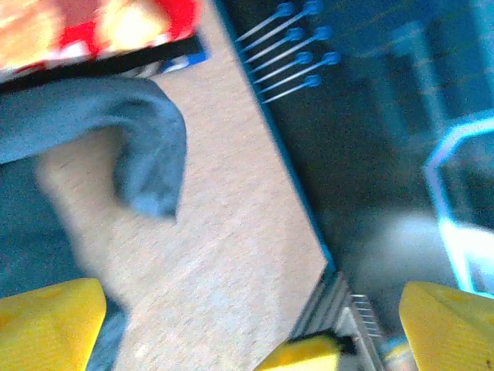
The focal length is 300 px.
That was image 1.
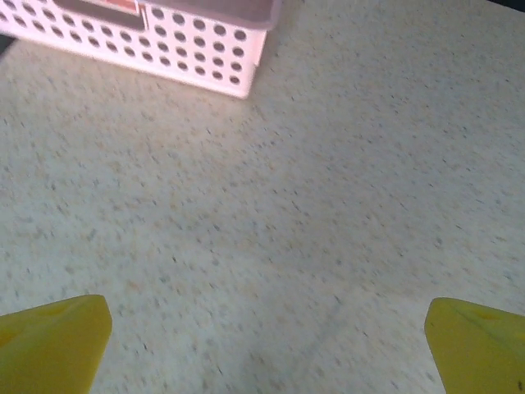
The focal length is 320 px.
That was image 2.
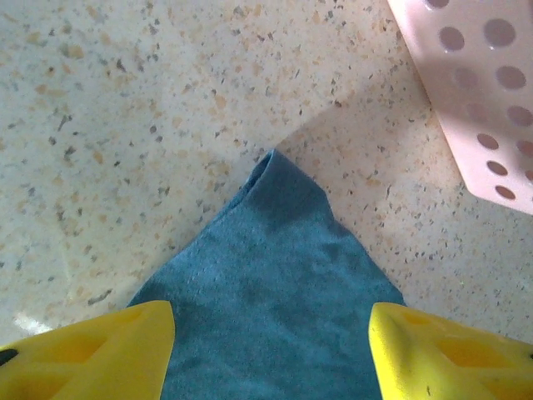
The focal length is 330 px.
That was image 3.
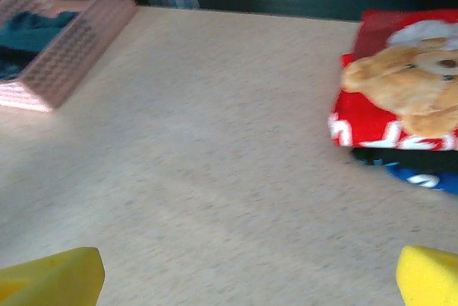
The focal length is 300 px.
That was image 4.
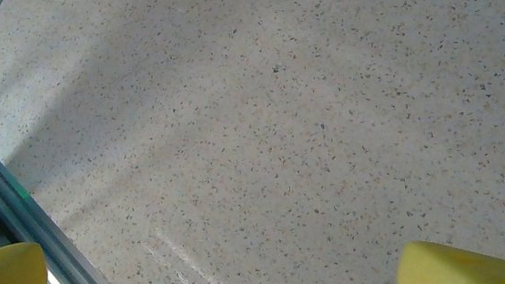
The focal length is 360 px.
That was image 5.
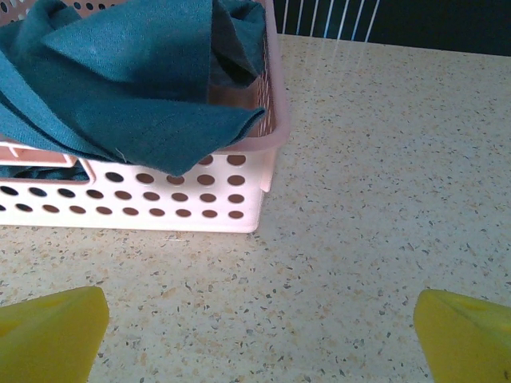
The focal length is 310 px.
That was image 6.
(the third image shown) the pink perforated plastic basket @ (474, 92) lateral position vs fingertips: right 7.2 centimeters
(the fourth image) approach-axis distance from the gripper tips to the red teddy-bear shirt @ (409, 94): 21.6 centimeters
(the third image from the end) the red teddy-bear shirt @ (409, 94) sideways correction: right 16.0 centimeters
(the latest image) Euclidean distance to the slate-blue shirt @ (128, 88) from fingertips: 9.6 centimeters
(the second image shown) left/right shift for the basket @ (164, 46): left 8.2 centimeters
